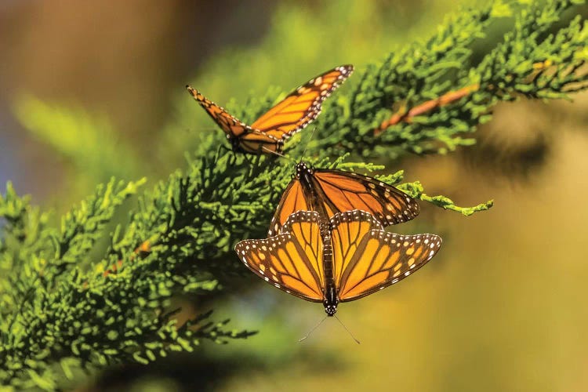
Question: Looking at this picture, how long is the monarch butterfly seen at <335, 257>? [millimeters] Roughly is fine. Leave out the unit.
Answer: 87

